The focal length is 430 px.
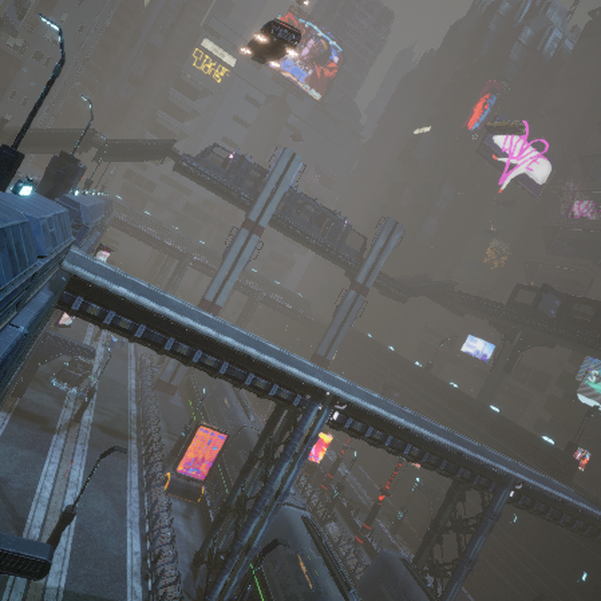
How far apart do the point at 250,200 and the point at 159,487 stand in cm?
2647

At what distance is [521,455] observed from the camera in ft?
136

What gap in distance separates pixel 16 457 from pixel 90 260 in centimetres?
1281

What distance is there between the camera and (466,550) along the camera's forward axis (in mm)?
27561

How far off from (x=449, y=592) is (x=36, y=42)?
6798cm

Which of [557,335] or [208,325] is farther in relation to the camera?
[557,335]

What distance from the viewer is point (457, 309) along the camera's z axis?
196 ft

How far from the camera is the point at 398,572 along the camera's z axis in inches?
1090

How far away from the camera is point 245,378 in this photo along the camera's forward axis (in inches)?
772

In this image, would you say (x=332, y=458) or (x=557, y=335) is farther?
(x=332, y=458)

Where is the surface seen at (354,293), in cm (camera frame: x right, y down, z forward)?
(558, -100, 4796)

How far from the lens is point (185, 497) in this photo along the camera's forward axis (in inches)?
1125

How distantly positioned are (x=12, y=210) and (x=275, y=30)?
14703mm

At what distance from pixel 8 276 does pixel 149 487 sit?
2397 centimetres

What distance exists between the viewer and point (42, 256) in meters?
9.44

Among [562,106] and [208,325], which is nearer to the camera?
[208,325]

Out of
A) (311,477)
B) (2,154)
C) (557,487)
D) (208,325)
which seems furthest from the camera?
(311,477)

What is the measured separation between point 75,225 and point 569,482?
42645mm

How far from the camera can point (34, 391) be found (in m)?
29.7

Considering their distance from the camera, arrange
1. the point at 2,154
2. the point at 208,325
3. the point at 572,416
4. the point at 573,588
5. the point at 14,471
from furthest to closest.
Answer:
1. the point at 572,416
2. the point at 573,588
3. the point at 14,471
4. the point at 208,325
5. the point at 2,154

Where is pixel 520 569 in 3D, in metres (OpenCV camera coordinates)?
(16.72, 20.58, 37.86)

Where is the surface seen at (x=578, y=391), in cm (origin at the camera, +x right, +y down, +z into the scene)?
(2909, 920, 5007)

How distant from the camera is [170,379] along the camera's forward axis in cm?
4225
